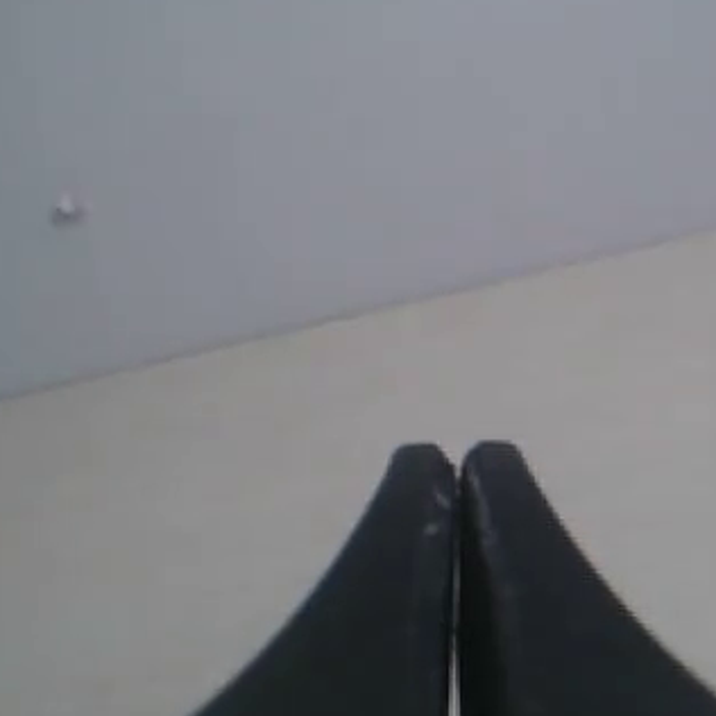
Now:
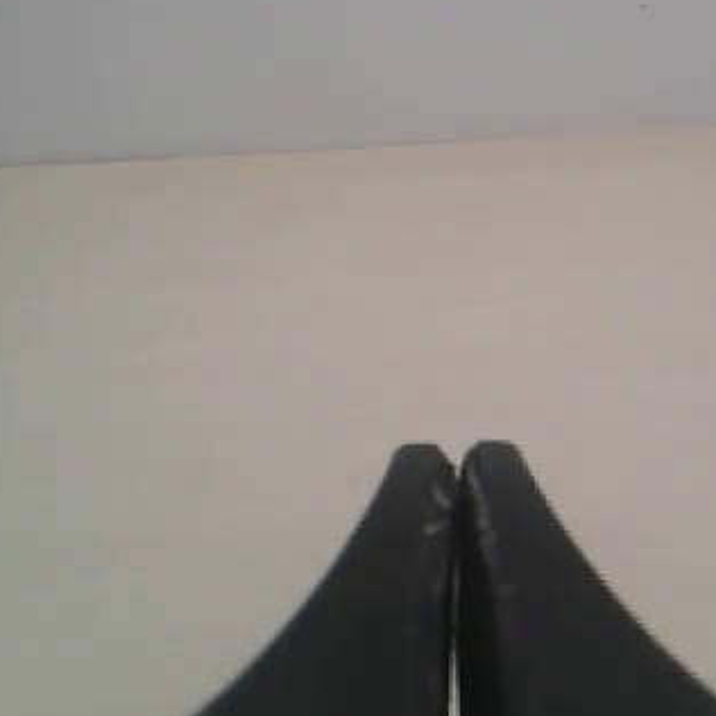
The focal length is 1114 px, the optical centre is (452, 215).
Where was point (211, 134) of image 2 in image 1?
[546, 258]
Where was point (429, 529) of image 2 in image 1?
on the gripper
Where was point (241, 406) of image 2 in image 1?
[647, 582]
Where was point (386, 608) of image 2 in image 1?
on the gripper
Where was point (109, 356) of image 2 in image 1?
hidden
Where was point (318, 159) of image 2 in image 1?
[657, 267]
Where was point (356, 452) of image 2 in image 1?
out of view
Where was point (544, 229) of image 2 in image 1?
out of view
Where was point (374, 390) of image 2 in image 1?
out of view
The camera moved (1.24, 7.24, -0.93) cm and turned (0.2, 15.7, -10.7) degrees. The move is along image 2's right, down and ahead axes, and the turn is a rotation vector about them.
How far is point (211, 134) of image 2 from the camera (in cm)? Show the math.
Same point in image 1: (546, 258)
Lens distortion: small
With the camera's turn undone = (546, 258) rotated by (-0.2, -15.7, 10.7) degrees = (229, 251)
Parallax in y = 251 - 134 = 117 px
Pixels from centre = 251 - 215 = 36 px
Depth = (focal length * move down - pixels from centre * move ahead) / parallax = (1114 * 7.24 - 36 * (-0.93)) / 117 = (8065.36 - (-33.48)) / 117 = 8098.84 / 117 = 69.2 cm
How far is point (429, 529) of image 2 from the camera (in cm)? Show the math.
Same point in image 1: it moves with the camera, so can't triangulate
Depth ~ 9.6 cm
